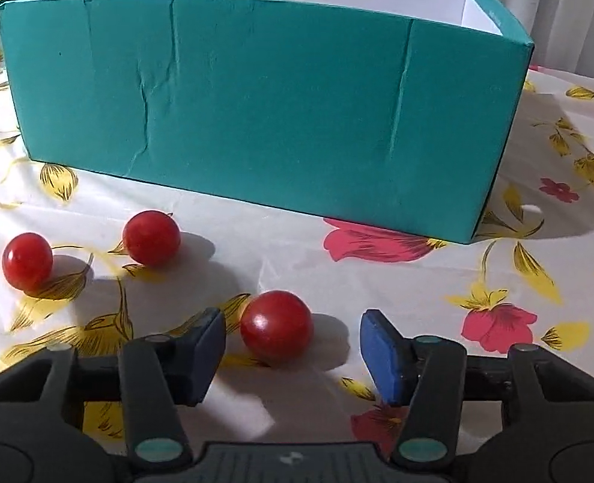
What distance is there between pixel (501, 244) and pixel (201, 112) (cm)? 17.0 cm
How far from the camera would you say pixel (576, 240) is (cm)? 23.3 cm
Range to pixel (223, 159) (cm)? 22.2 cm
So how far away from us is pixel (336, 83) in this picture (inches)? 7.2 in
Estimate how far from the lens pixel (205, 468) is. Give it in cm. 5.4 cm
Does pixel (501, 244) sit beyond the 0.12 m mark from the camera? yep
